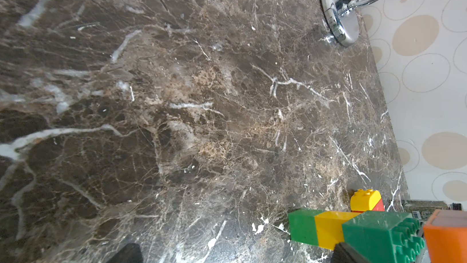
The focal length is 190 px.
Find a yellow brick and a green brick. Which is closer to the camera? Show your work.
Yellow brick: pixel (364, 199), depth: about 34.1 cm
Green brick: pixel (379, 233), depth: about 15.8 cm
Compare the depths: 15.8 < 34.1
Closer to the camera: green brick
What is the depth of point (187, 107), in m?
0.192
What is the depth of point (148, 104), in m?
0.170
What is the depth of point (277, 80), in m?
0.288
